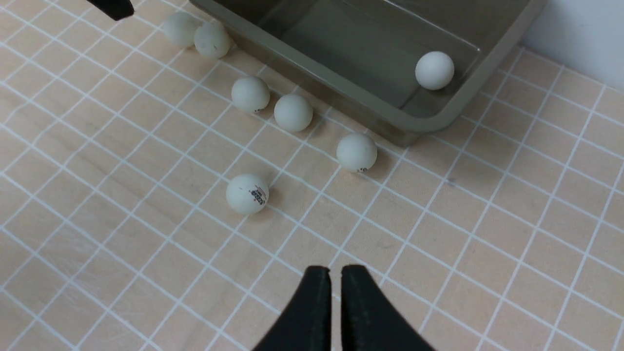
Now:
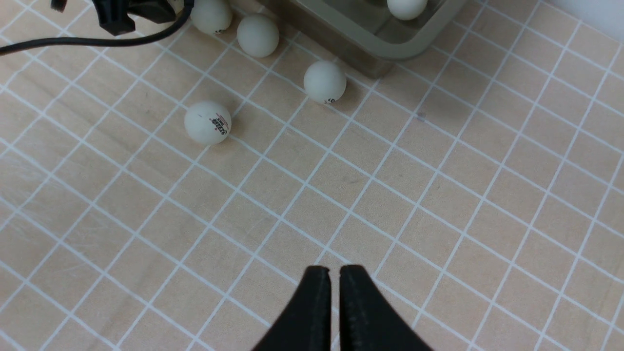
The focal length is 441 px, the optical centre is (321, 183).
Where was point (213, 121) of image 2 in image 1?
[252, 192]
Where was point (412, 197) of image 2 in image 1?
[447, 261]
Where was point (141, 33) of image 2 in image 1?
[186, 114]
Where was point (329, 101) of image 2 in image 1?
[361, 170]
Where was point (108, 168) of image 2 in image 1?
[154, 239]
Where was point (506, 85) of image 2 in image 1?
[534, 148]
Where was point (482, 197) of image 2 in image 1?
[519, 260]
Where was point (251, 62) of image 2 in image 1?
[287, 136]
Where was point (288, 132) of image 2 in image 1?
[322, 200]
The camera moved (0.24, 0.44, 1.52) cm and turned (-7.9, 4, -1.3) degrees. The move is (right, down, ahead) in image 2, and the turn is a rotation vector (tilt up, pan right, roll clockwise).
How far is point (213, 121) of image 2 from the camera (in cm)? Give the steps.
Same point in image 1: (252, 192)
Lens distortion: small
Without the rotation = (252, 192) rotated by (7.9, -4, 1.3) degrees = (220, 129)
Shift in y = 129 - 121 = 8 px, too small to triangulate
Depth by eye: about 37.9 cm
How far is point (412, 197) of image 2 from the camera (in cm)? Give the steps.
Same point in image 1: (447, 261)
Lens distortion: small
Without the rotation = (447, 261) rotated by (7.9, -4, 1.3) degrees = (412, 201)
Shift in y = 201 - 197 = 4 px, too small to triangulate
Depth by eye: about 40.4 cm
